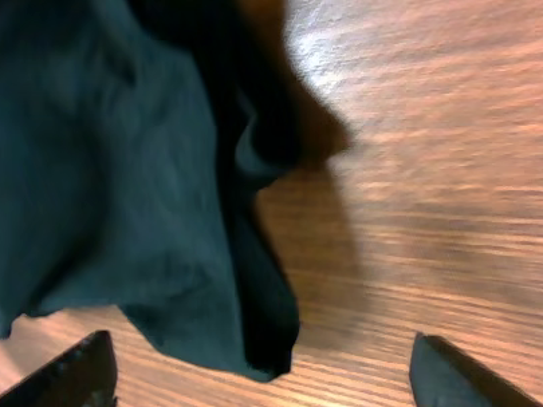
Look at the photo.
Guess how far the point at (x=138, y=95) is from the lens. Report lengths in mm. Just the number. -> 150
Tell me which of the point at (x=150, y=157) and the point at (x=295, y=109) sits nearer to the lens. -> point at (x=295, y=109)
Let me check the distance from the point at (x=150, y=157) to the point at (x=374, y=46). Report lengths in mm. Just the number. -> 88
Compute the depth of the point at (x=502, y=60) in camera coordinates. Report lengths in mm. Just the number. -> 96
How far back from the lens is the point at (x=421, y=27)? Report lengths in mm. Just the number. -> 103
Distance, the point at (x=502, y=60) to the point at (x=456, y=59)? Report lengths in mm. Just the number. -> 10
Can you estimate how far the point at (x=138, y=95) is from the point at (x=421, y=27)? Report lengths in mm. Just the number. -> 95
